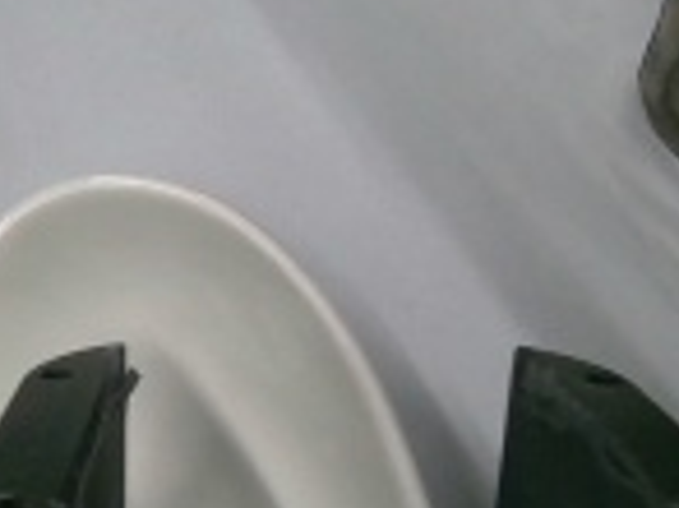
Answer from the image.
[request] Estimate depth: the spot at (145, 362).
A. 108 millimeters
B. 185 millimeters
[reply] A
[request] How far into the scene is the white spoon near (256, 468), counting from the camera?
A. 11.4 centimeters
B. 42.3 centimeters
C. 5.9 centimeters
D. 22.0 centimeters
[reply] A
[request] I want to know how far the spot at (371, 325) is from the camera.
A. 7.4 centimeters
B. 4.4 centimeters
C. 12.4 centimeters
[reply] C
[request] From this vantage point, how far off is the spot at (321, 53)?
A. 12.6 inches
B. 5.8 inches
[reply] B
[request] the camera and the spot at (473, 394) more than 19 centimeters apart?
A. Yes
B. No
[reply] B
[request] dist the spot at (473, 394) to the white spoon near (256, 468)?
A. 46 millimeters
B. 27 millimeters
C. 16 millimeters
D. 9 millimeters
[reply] B
